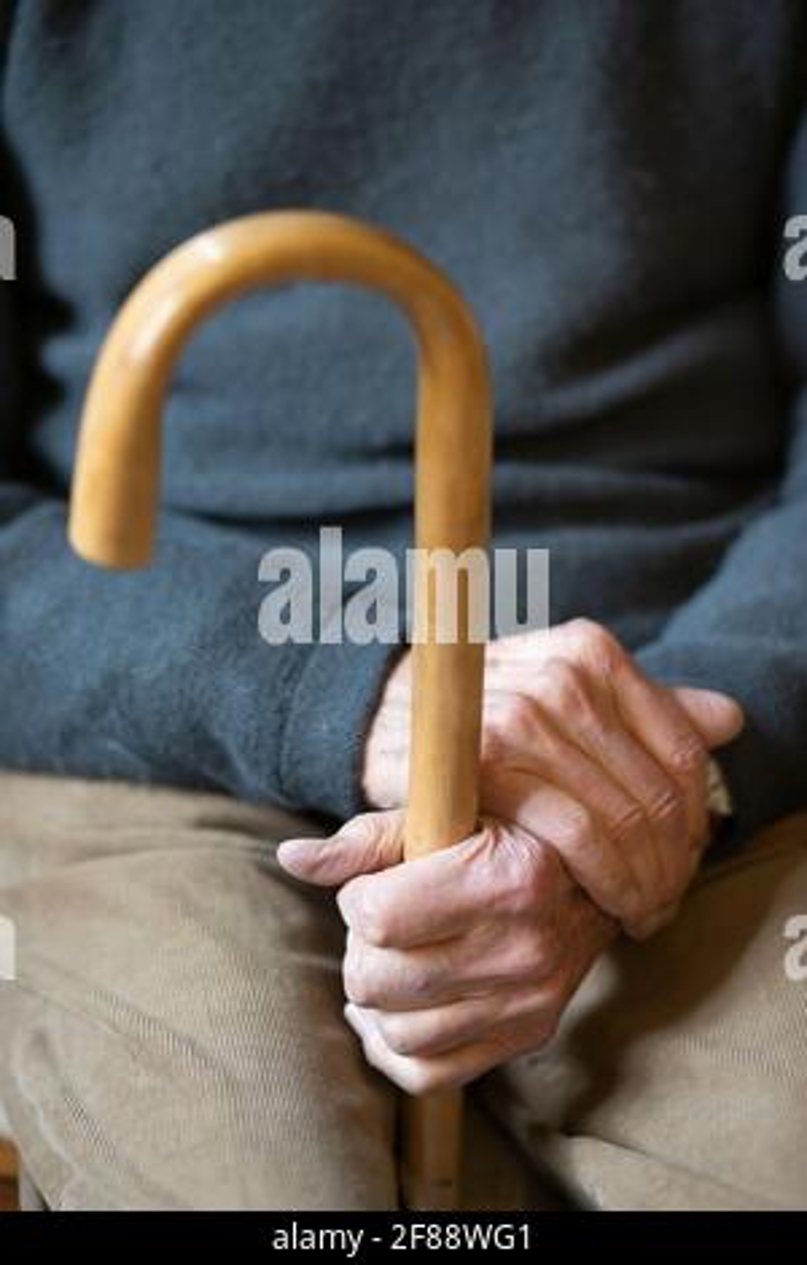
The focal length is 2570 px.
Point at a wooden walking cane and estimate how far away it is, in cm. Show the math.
Position in the image: (442, 504)
Edges: (240, 222), (450, 1207)
Apparent span = √((450 − 240)² + (1207 − 222)²) = 1007 px
Actual span ≈ 32.0 cm
Distance from the camera = focal length × actual span / apparent span = 2570 × 32.0 / 1007 = 81.7 cm
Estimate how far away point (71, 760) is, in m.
1.106
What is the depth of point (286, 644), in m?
1.042
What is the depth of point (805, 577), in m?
1.128
